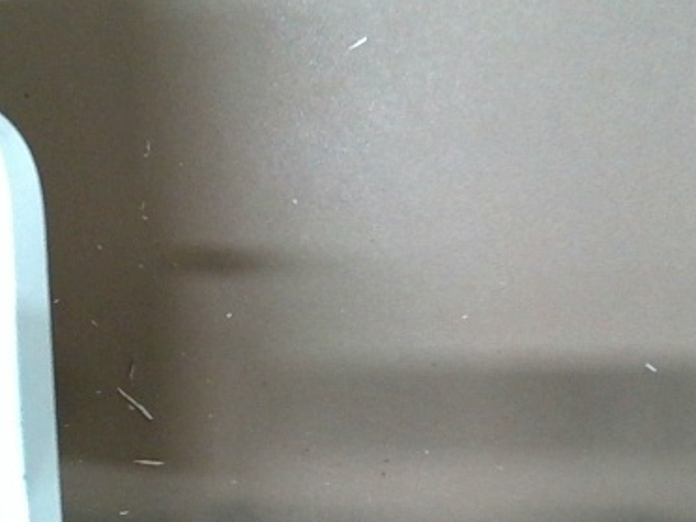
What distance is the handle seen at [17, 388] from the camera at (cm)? 10.8 cm.
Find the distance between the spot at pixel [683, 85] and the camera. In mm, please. 235 mm.
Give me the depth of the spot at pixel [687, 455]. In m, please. 0.240 m.
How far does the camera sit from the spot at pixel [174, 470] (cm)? 26.1 cm.
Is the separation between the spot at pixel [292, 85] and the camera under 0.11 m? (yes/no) No.
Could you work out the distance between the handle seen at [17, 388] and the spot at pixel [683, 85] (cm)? 21.4 cm.
